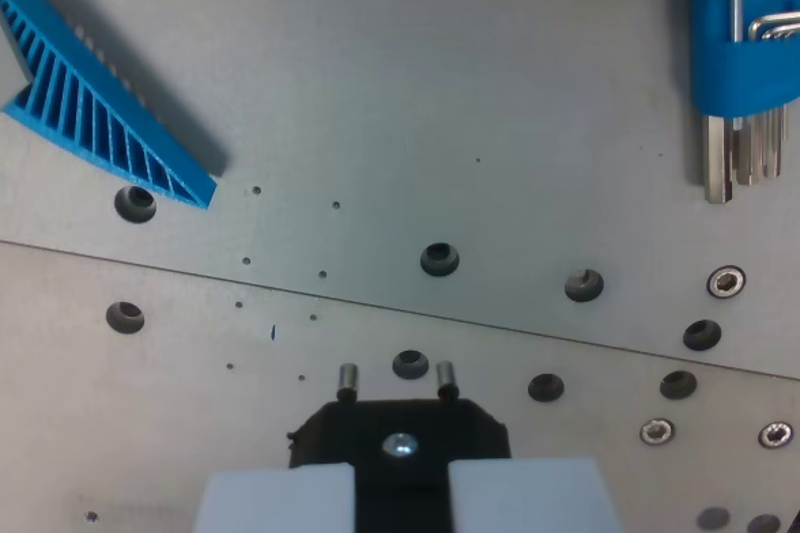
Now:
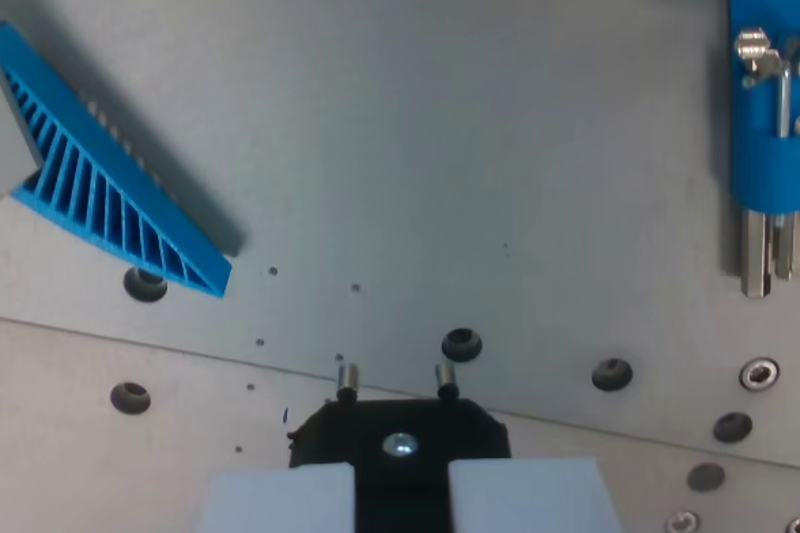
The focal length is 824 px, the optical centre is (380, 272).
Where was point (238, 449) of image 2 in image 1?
[230, 366]
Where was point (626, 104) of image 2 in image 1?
[588, 16]
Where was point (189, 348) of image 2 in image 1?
[180, 268]
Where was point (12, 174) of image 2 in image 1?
[4, 91]
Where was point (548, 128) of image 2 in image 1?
[515, 42]
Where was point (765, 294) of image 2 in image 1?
[726, 200]
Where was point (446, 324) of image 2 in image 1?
[424, 239]
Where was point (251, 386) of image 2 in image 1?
[239, 304]
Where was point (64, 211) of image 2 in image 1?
[54, 126]
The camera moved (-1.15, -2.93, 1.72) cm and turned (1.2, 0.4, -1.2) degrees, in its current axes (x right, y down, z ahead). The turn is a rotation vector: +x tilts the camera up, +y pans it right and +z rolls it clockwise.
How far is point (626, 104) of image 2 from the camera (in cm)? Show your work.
Same point in image 1: (588, 16)
Lens distortion: small
Without the rotation = (588, 16) rotated by (-1.2, -0.4, 1.2) degrees = (586, 40)
Parallax in y = 40 − 104 = -64 px
Pixels from centre = 40 − 272 = -232 px
Depth = (focal length × move down − pixels from centre × move ahead) ÷ parallax = (824 × (-2.93) − (-232) × 1.72) ÷ (-64) = (-2414.32 − (-399.04)) ÷ (-64) = -2015.28 ÷ (-64) = 31.5 cm
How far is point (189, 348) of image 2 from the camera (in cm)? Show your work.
Same point in image 1: (180, 268)
Lens distortion: small
Without the rotation = (180, 268) rotated by (-1.2, -0.4, 1.2) degrees = (174, 281)
Parallax in y = 281 − 348 = -67 px
Pixels from centre = 281 − 272 = 9 px
Depth = (focal length × move down − pixels from centre × move ahead) ÷ parallax = (824 × (-2.93) − 9 × 1.72) ÷ (-67) = (-2414.32 − 15.48) ÷ (-67) = -2429.8 ÷ (-67) = 36.3 cm
